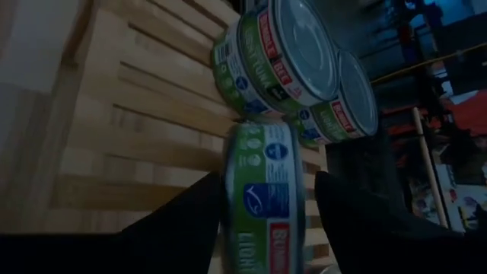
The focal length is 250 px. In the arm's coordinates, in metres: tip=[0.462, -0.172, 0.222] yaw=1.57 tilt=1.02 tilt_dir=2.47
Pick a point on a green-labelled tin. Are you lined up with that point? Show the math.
Green-labelled tin: at (262, 199)
Where the gripper would land if lowered vertically: (268, 180)
Error right in the picture ~ -0.014 m
Error up in the picture ~ -0.010 m
Picture right, in the arm's axes = (cos(yaw), sin(yaw)) = (cos(1.57), sin(1.57)) = (0.001, 1.000)
Picture up, in the arm's axes = (-sin(yaw), cos(yaw)) = (-1.000, 0.001)
Move = error right * picture right + error up * picture up = -0.014 * (0.001, 1.000) + (-0.010) * (-1.000, 0.001) = (0.010, -0.014) m
Target = tip + move = (0.462, -0.172) + (0.010, -0.014) = (0.472, -0.186) m
Distance to move = sqrt(0.010**2 + (-0.014)**2) = 0.017 m
Lined up (within 0.02 m)? 0.017 < 0.02, so yes
